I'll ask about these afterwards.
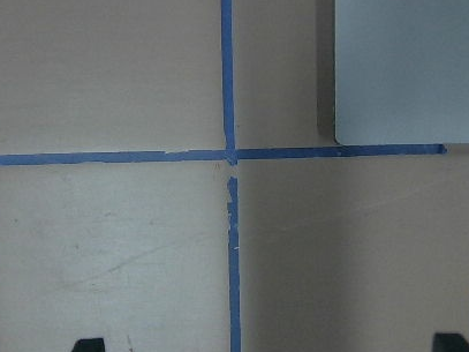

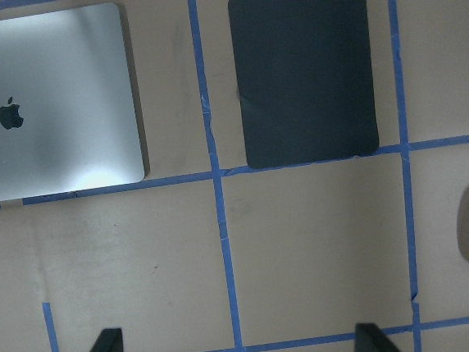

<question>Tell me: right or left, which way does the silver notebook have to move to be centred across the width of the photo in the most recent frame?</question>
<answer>Right</answer>
